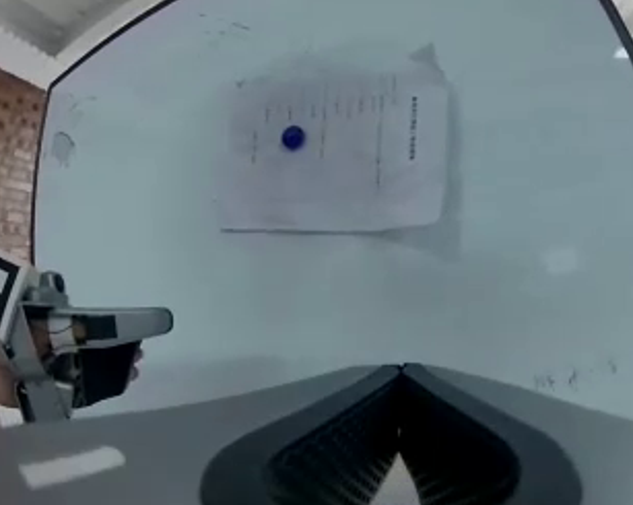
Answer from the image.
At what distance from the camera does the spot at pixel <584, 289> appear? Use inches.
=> 9.2 in.
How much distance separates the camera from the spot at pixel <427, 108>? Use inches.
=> 12.1 in.
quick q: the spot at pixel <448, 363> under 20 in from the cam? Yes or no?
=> Yes.
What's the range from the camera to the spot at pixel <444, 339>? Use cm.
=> 29.3 cm.
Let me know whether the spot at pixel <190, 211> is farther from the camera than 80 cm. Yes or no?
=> No.
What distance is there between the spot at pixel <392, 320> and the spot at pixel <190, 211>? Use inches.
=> 12.1 in.
